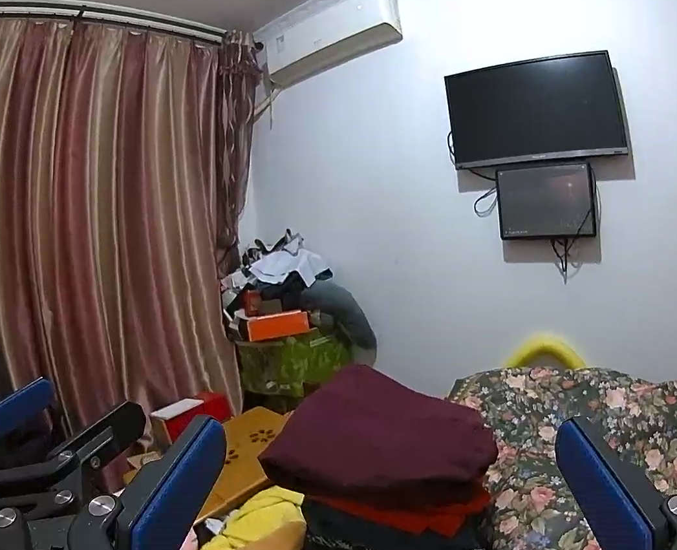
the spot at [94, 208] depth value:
1.5 m.
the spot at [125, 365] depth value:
1.5 m.
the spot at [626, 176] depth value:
1.2 m.
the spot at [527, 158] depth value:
1.4 m.
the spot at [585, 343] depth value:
1.4 m.
